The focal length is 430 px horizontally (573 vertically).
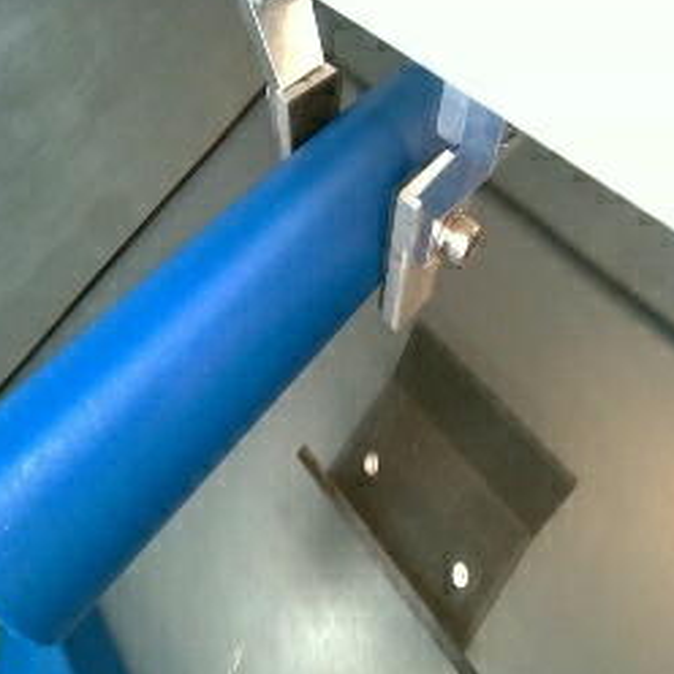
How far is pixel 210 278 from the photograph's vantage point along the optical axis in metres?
0.105

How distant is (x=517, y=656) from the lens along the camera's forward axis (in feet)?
0.841

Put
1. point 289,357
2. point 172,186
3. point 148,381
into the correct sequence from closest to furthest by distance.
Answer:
1. point 148,381
2. point 289,357
3. point 172,186

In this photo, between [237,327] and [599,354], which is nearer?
[237,327]

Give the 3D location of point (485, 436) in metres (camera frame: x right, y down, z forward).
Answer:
(0.095, 0.048, 0.275)

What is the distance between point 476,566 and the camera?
0.268m

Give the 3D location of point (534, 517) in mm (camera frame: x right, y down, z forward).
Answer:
(122, 84, 266)

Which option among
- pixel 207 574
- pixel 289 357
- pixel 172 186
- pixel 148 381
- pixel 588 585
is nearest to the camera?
pixel 148 381

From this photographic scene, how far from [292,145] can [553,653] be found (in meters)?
0.263

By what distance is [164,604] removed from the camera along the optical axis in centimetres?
29.5

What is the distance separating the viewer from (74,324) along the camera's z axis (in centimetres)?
37.9

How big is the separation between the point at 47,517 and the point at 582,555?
29.1cm

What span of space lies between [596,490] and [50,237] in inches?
17.67

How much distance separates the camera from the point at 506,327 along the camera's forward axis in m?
0.319

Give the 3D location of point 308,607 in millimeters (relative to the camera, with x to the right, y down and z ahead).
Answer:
(-19, 135, 281)

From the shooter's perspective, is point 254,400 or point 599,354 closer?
point 254,400

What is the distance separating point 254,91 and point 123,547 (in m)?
0.392

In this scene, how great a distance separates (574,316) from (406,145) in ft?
0.782

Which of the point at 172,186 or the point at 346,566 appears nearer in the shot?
the point at 346,566

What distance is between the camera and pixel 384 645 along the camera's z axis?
268mm

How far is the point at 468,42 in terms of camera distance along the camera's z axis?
7.1 cm

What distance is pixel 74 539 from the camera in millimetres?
85

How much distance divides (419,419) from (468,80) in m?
0.241
